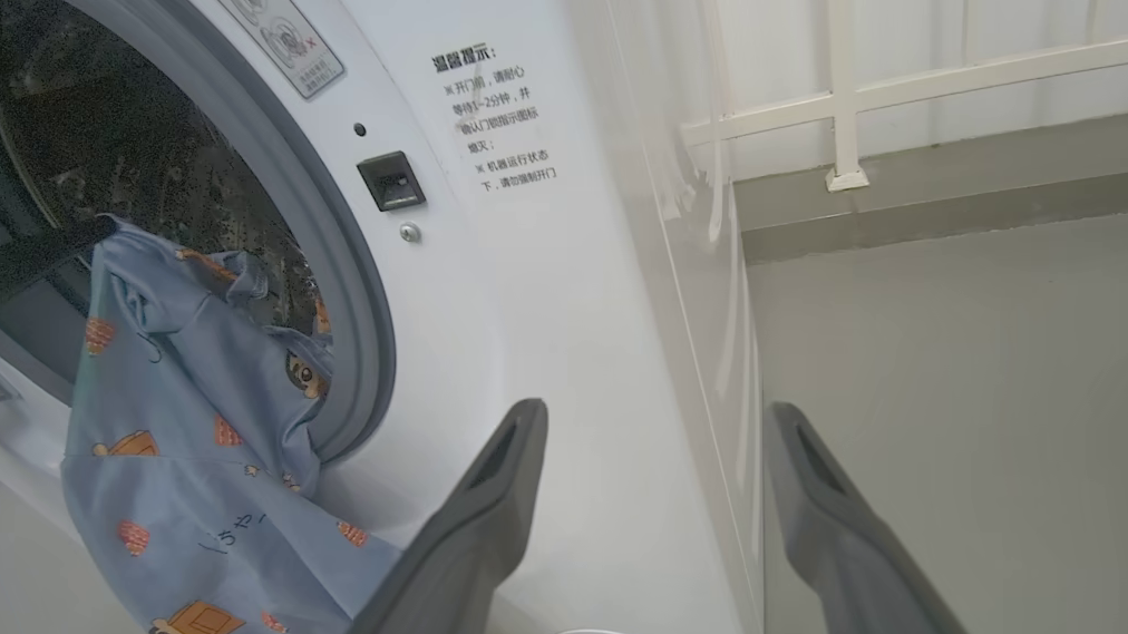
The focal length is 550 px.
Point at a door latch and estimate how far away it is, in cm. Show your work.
Location: (391, 179)
Edge pixels: (379, 156), (402, 208)
Size in pixels = √((402 - 379)² + (208 - 156)²) = 57 px
True size ≈ 1.9 cm
Distance from the camera = focal length · true size / size in pixels = 550 · 1.9 / 57 = 18.3 cm
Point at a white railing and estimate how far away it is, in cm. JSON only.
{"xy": [839, 93], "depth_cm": 73.0}
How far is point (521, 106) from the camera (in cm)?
15.5
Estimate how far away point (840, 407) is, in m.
0.587
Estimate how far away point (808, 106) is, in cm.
74.6
